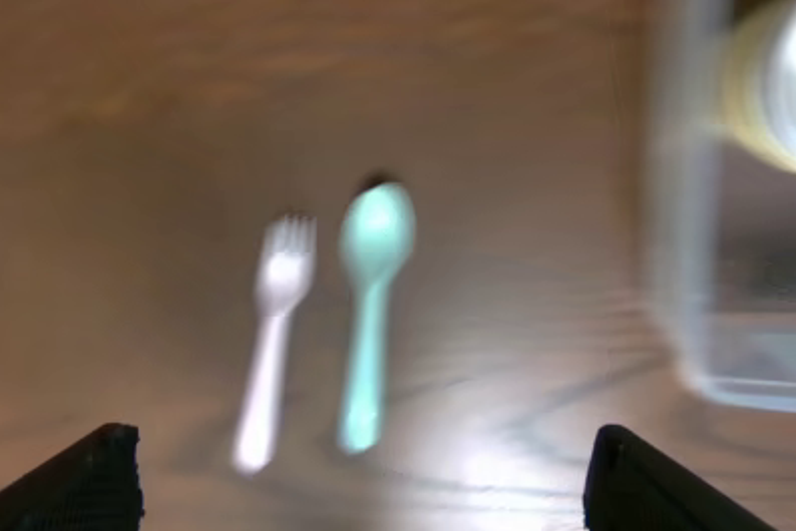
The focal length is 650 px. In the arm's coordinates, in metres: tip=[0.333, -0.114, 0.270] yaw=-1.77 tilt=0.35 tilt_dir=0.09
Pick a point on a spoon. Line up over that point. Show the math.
Spoon: at (377, 231)
Spot straight below the gripper: (402, 230)
Gap right in the picture: about -0.014 m
Gap up in the picture: about -0.001 m
Picture right, in the arm's axes = (cos(yaw), sin(yaw)) = (cos(-1.77), sin(-1.77)) = (-0.198, -0.980)
Picture up, in the arm's axes = (-sin(yaw), cos(yaw)) = (0.980, -0.198)
Move = gap right * picture right + gap up * picture up = -0.014 * (-0.198, -0.980) + (-0.001) * (0.980, -0.198) = (0.002, 0.014) m
Goal = tip + move = (0.333, -0.114) + (0.002, 0.014) = (0.335, -0.100) m
Distance to move = sqrt(0.002^2 + 0.014^2) = 0.014 m
Lined up to begin with (within 0.02 m)? 0.014 < 0.02, so yes
